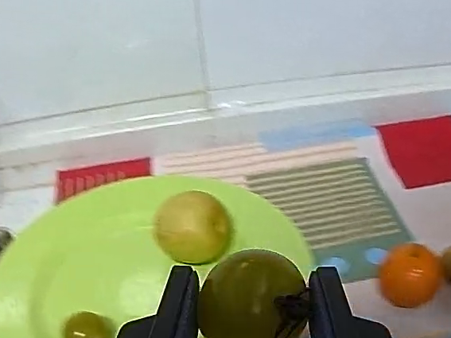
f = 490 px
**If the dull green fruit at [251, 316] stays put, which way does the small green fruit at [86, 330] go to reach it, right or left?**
right

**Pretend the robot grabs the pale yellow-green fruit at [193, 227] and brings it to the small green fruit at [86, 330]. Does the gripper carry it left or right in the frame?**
left

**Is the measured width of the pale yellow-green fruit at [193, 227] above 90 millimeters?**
no

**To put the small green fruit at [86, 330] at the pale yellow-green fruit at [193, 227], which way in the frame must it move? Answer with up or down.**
up

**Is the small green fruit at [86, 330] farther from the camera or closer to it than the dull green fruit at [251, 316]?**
farther

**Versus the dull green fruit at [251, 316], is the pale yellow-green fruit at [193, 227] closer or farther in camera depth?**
farther

